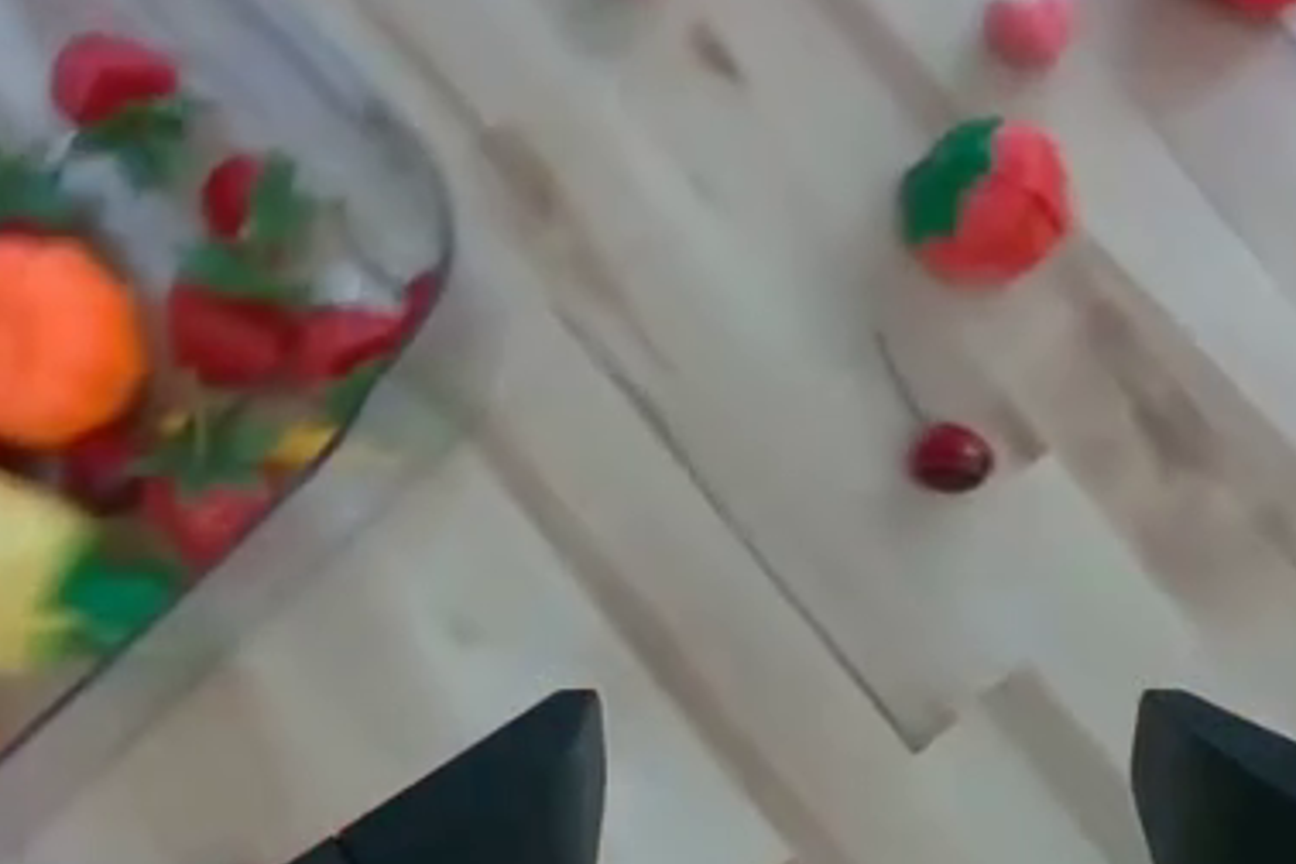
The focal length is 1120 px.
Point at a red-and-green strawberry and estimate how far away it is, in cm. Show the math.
Position in the image: (989, 197)
Opposite edges: (900, 200), (1068, 200)
Size in the image = 1068 − 900 = 168 px
Physical size ≈ 4.6 cm
Distance from the camera = focal length × physical size ÷ size in the image = 1120 × 4.6 ÷ 168 = 30.7 cm
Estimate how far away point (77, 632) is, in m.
0.28
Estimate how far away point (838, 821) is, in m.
0.32
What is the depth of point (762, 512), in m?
0.33
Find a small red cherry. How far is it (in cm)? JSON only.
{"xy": [954, 461], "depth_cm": 31.3}
